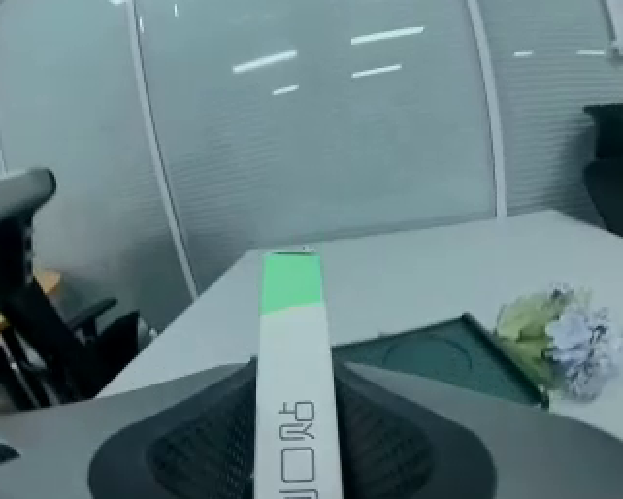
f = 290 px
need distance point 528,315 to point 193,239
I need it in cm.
Around 108.2 cm.

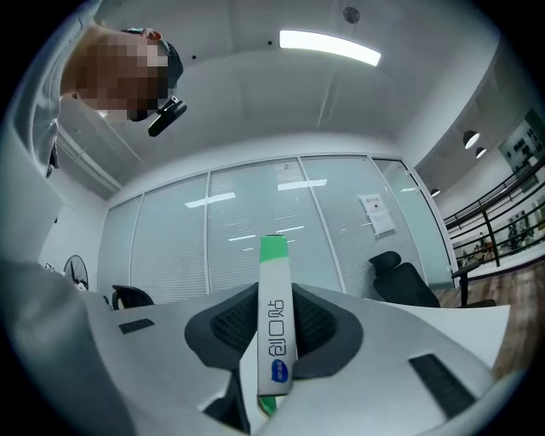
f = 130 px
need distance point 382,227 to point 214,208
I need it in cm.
Around 190.6 cm.

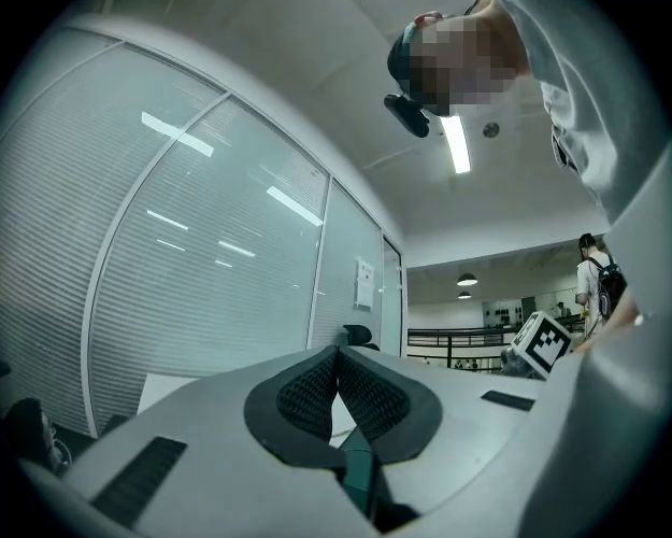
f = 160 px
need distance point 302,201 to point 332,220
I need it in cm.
Around 36.4 cm.

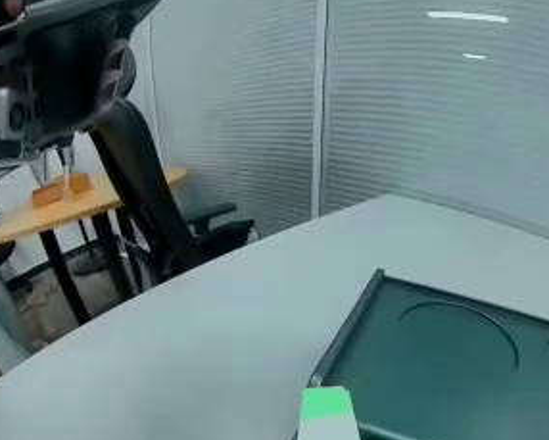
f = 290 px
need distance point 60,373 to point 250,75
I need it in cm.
Around 126.0 cm.

